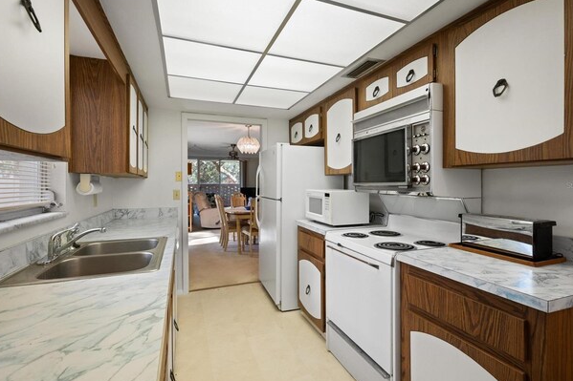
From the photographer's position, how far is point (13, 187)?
140cm

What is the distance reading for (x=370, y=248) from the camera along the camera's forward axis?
1.70 m

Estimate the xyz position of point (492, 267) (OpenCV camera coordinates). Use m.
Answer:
(0.89, 0.34, 1.24)

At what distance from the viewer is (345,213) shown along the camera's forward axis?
2426 millimetres

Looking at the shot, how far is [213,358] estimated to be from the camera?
213 centimetres

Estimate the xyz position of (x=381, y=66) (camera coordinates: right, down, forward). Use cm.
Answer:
(69, -91, 209)

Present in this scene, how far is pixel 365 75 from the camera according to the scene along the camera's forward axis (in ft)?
7.47

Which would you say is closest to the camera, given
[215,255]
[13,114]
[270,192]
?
[13,114]

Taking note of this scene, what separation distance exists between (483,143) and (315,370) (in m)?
1.74

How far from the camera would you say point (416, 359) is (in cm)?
140

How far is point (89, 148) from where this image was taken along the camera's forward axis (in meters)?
1.86

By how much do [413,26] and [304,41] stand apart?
62cm

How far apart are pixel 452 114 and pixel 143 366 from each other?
1.73m

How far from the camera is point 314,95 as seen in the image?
9.09 ft

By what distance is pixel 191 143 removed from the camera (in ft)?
25.5

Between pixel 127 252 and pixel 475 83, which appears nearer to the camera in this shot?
pixel 475 83

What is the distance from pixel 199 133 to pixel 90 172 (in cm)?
460

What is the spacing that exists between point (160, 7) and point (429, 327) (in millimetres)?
1991

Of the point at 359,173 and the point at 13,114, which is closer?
the point at 13,114

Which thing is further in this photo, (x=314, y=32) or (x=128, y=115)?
(x=128, y=115)

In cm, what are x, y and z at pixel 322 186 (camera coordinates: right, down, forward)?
(38, -4, 296)

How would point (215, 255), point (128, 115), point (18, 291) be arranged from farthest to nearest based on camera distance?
point (215, 255), point (128, 115), point (18, 291)

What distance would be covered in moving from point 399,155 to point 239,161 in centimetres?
960
